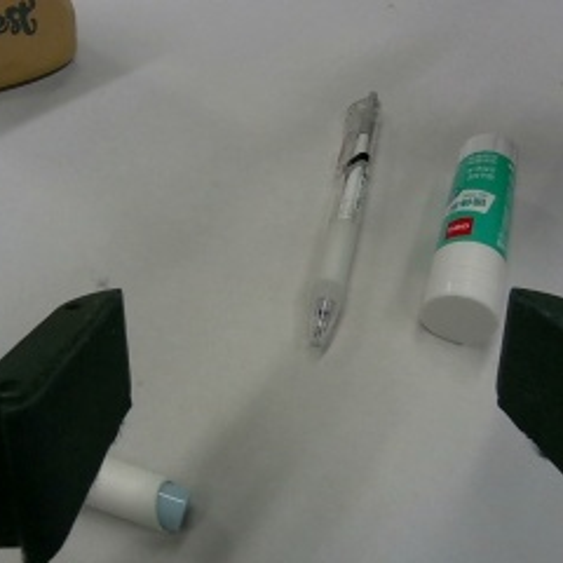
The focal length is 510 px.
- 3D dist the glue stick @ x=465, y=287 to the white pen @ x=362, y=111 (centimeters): 11
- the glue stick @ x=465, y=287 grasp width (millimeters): 22
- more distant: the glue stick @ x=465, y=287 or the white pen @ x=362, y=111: white pen
